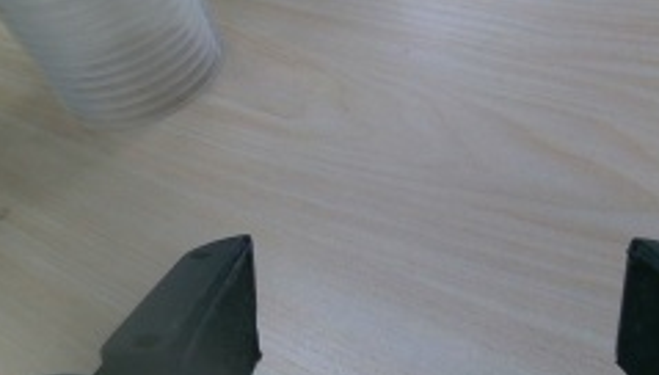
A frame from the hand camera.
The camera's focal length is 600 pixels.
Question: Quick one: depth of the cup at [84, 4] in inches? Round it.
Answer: 8 inches

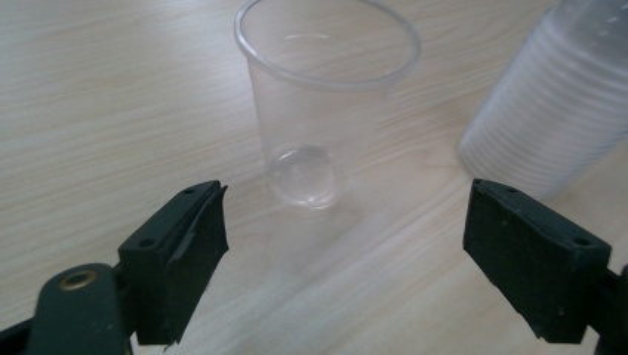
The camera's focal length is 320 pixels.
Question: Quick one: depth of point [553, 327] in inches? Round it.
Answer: 3 inches

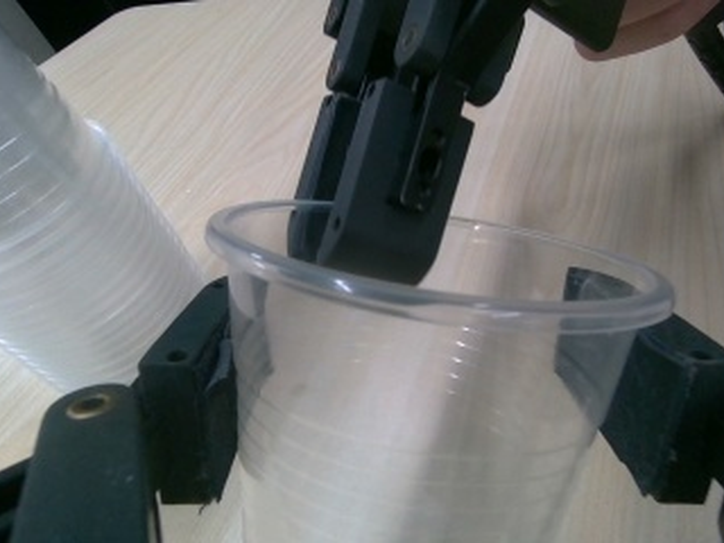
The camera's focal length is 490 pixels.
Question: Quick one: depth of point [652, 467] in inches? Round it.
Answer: 3 inches

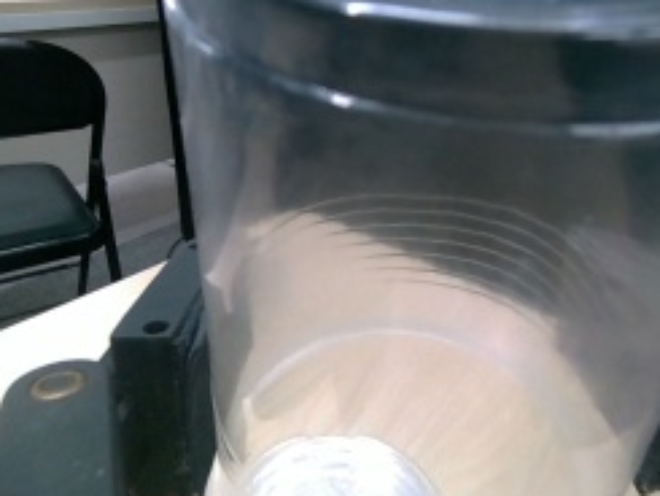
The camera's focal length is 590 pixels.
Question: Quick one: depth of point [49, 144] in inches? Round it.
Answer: 57 inches

